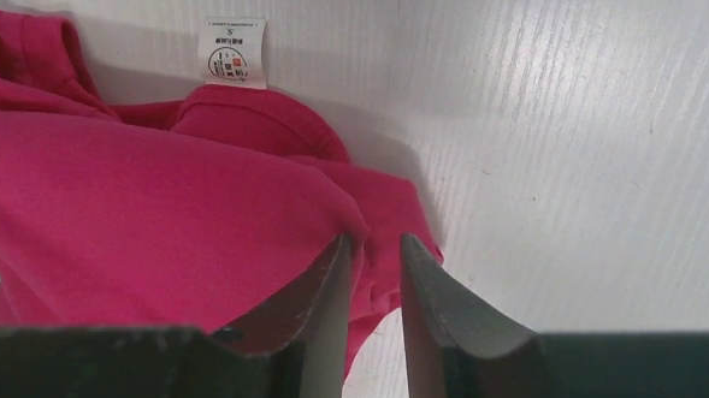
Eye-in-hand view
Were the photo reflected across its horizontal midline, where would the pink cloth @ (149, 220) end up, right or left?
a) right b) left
b
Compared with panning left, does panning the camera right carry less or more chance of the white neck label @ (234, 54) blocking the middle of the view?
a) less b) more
a
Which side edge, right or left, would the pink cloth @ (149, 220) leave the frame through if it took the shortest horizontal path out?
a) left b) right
a
